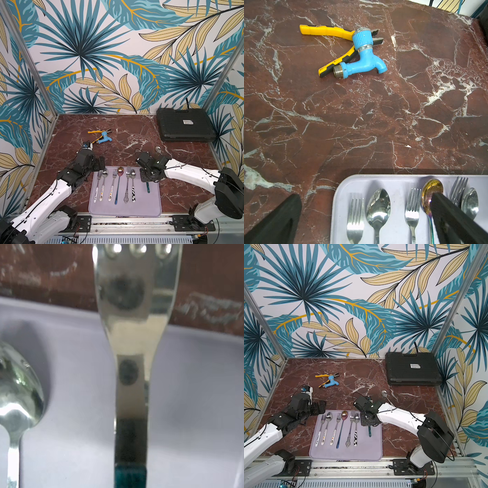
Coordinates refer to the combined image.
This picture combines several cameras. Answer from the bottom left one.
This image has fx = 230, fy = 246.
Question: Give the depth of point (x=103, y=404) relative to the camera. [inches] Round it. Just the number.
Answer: 5

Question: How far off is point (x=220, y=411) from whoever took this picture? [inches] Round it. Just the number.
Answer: 5

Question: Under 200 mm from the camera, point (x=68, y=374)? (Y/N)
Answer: Y

